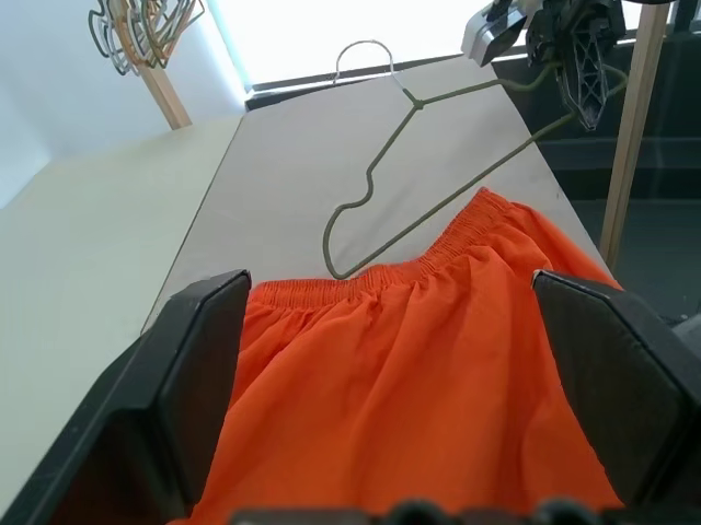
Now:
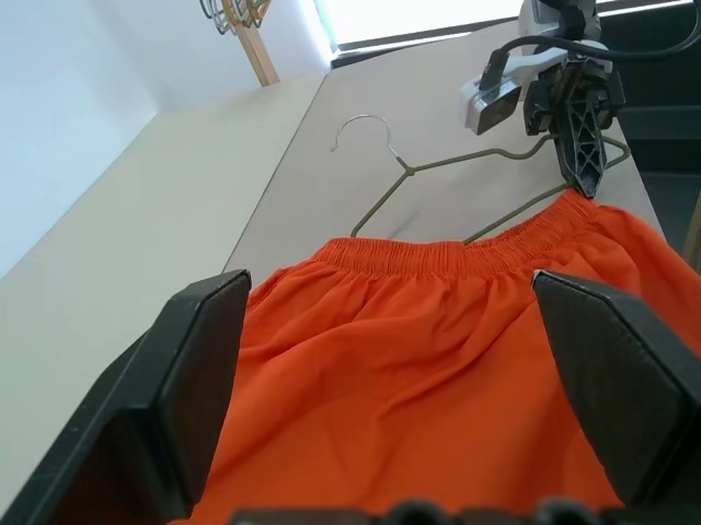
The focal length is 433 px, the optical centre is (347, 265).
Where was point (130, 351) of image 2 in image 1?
on the gripper
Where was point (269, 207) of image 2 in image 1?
[170, 259]
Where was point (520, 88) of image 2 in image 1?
moved
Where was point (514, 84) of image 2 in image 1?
moved
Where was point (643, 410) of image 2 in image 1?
on the gripper
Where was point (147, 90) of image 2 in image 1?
[37, 136]
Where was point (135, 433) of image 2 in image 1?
on the gripper
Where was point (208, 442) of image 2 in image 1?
on the gripper
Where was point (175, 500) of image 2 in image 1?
on the gripper
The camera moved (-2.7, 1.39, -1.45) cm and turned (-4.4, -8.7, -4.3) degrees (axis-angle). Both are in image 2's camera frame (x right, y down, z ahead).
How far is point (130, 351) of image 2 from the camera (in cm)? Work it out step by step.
Same point in image 1: it moves with the camera, so can't triangulate
Depth by eye ~ 6.9 cm
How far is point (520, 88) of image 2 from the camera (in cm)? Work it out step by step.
Same point in image 1: it moved, so can't triangulate
Depth by eye ~ 31.5 cm
